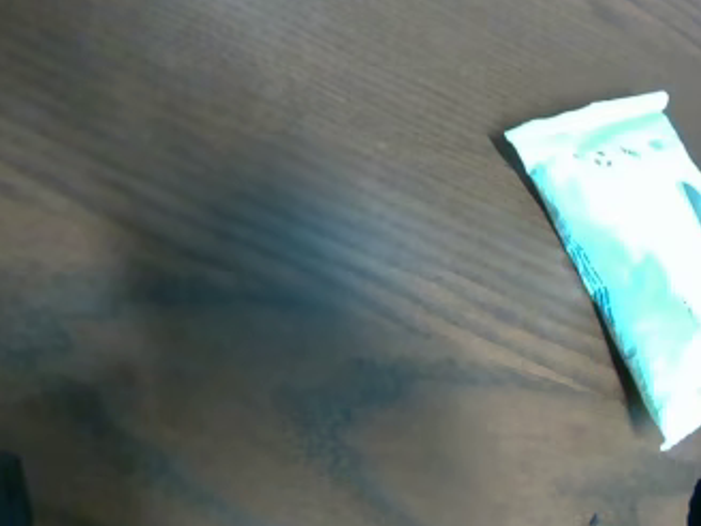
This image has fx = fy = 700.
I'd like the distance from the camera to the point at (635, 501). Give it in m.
Around 0.238 metres
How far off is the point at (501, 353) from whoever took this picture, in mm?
Around 236 millimetres
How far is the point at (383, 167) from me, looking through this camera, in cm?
Around 24.1 centimetres
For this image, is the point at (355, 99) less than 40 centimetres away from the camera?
Yes
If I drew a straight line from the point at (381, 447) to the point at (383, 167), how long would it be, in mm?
Around 94 millimetres
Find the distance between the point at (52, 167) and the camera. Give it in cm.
Around 19.6 centimetres
